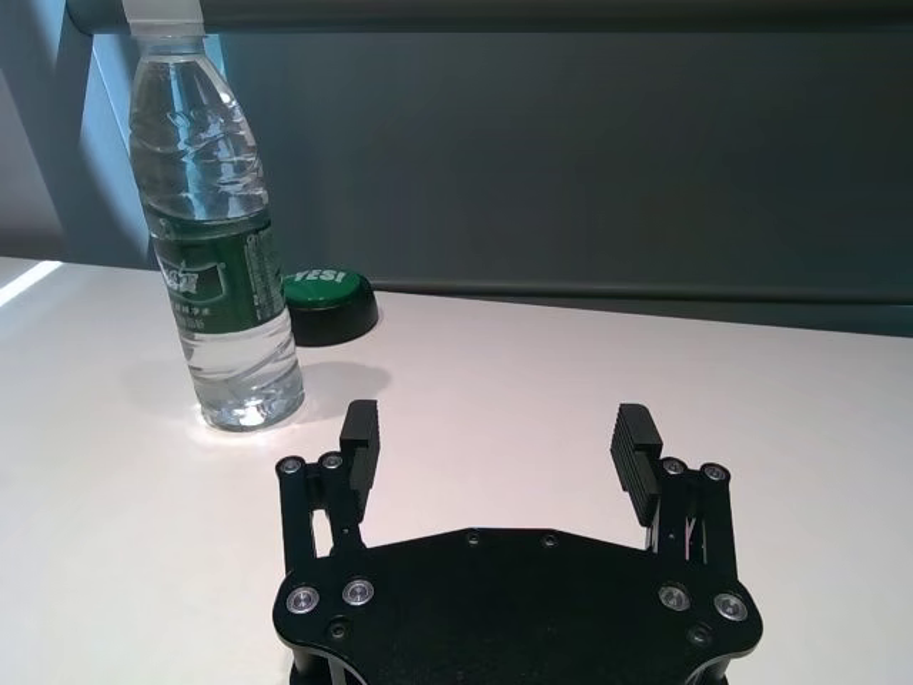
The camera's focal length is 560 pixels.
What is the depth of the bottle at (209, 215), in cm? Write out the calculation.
True span ≈ 20.2 cm
Opposite edges: (162, 38), (265, 424)
Span in pixels = √((265 - 162)² + (424 - 38)²) = 400 px
Distance = focal length × true span / span in pixels = 560 × 20.2 / 400 = 28.3 cm
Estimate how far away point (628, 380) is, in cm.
38.2
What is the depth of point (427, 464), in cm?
30.9
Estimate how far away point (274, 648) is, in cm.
21.6
